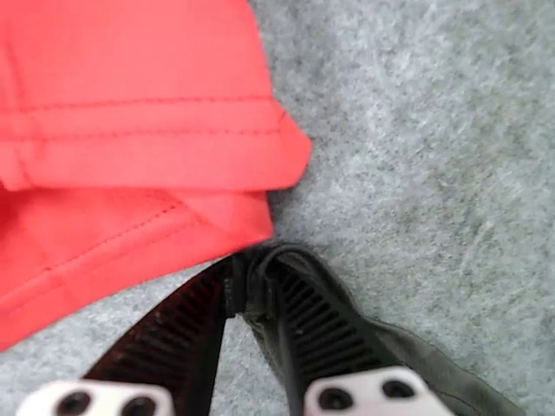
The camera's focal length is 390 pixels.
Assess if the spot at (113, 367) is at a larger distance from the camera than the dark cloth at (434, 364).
no
